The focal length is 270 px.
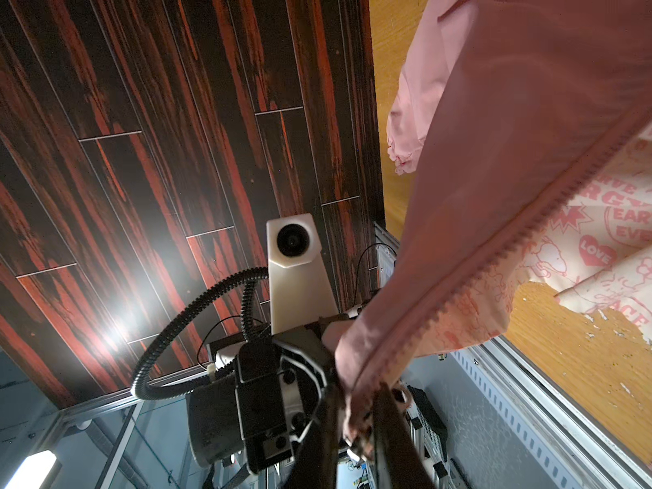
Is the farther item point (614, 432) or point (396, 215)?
point (396, 215)

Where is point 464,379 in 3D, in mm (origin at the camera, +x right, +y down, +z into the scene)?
(258, 234, 487)

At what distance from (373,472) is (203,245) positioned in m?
0.725

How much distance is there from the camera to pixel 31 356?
731 millimetres

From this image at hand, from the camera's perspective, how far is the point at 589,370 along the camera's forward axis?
0.252 metres

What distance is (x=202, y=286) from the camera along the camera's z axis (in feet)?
2.478

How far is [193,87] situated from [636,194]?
0.693 metres

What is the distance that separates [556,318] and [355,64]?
0.616 m

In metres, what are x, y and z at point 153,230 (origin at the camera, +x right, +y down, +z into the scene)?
(-0.396, -0.031, 0.676)

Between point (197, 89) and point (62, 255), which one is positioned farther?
point (62, 255)

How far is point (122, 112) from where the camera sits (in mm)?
582

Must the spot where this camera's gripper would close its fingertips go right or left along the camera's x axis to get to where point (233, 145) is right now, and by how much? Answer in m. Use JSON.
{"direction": "left", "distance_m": 0.215}

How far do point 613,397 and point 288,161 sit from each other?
661 millimetres

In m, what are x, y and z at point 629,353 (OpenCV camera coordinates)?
(0.263, 0.088, 0.213)

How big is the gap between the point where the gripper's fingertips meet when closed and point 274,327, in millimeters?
113

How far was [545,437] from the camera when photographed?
32.1 cm

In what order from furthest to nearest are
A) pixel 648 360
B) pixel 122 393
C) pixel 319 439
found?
pixel 122 393, pixel 648 360, pixel 319 439

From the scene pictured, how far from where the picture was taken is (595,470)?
267 mm

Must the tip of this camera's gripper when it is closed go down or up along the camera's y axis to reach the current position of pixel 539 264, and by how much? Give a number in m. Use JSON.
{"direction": "up", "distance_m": 0.029}

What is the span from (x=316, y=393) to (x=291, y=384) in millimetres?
17

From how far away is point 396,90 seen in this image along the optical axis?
503 millimetres

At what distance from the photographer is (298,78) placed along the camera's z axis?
2.032 feet

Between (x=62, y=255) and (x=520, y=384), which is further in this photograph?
(x=62, y=255)

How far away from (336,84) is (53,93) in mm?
540

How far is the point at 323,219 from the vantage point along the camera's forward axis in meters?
0.761

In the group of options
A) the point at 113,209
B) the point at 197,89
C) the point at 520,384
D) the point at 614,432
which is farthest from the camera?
the point at 113,209

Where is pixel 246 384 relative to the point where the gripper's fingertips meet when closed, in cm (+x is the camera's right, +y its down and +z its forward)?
(-5.2, 2.4, 6.4)
